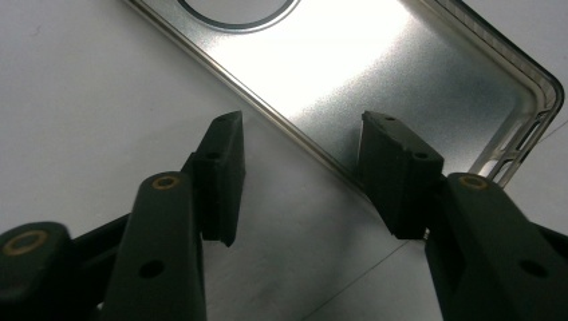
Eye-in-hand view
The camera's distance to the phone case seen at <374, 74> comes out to 113 mm.
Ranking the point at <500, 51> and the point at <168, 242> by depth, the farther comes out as the point at <500, 51>.
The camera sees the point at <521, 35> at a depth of 118 mm.
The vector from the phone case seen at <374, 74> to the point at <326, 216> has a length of 58 mm.
